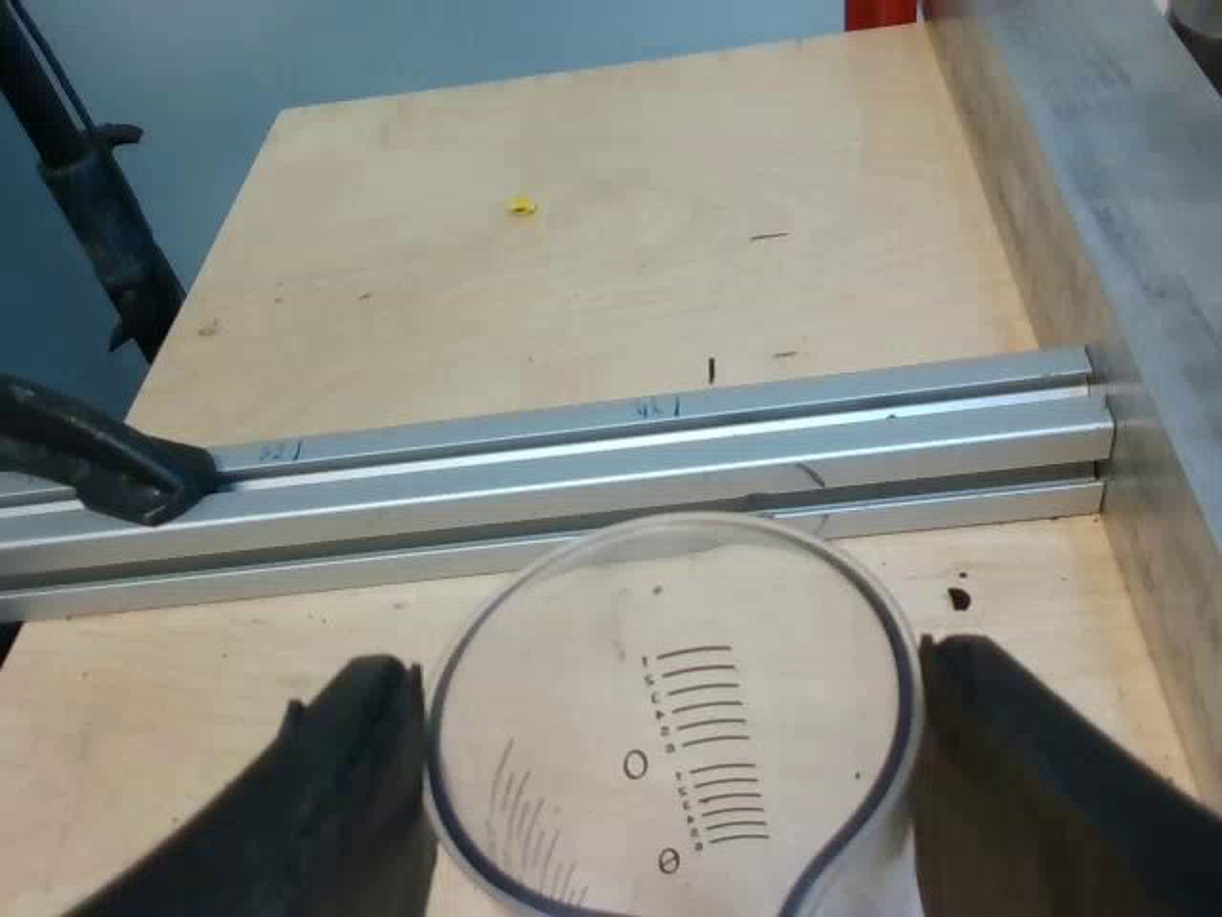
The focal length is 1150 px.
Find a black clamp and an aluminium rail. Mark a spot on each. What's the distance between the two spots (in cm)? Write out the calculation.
Black clamp: pixel (105, 459), depth ≈ 28.7 cm
Aluminium rail: pixel (629, 459), depth ≈ 28.0 cm
Gap in the image plane ≈ 12.9 cm
Depth gap = 28.7 - 28.0 = 0.7 cm
Straight-line distance = sqrt(gap in the image plane^2 + depth gap^2) = sqrt(12.9^2 + 0.7^2) = 12.9 cm
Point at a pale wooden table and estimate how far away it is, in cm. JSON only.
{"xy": [573, 249], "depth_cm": 39.7}
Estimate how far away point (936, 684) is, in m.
0.106
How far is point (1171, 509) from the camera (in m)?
0.229
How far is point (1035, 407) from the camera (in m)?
0.269
